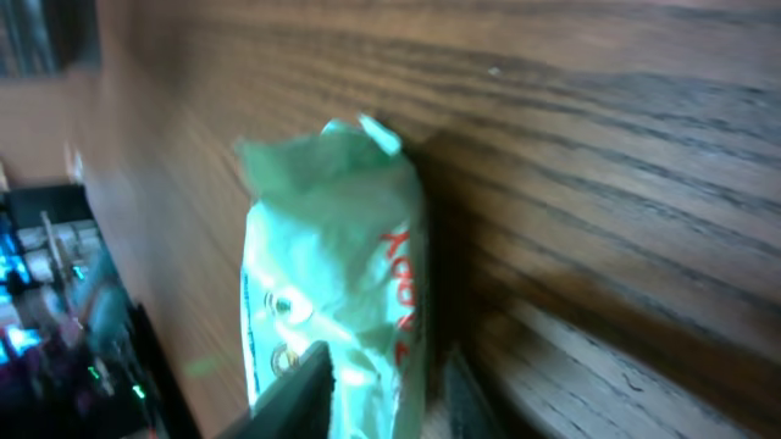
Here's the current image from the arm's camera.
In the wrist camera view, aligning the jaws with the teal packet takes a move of 1.4 cm to the left and 2.3 cm up.
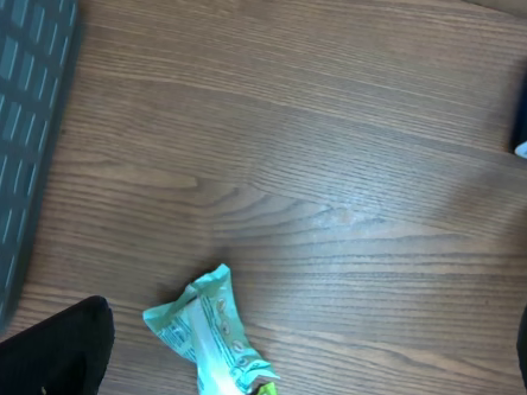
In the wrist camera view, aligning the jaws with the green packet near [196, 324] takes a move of 9.2 cm to the left and 16.8 cm down.
